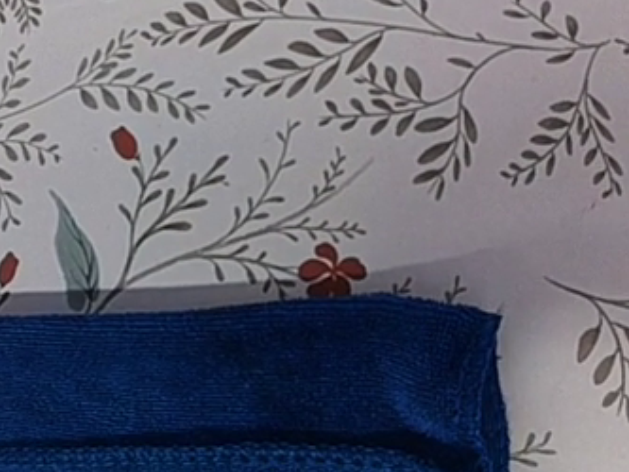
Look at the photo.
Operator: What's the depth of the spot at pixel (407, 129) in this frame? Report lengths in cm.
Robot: 14.9cm.
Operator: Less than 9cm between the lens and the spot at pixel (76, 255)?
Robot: Nope.
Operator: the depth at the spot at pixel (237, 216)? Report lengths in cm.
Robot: 15.6cm.
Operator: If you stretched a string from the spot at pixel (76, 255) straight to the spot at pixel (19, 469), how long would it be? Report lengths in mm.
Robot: 62mm.
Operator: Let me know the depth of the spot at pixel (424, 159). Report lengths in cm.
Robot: 14.8cm.
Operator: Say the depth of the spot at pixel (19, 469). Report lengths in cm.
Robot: 15.7cm.
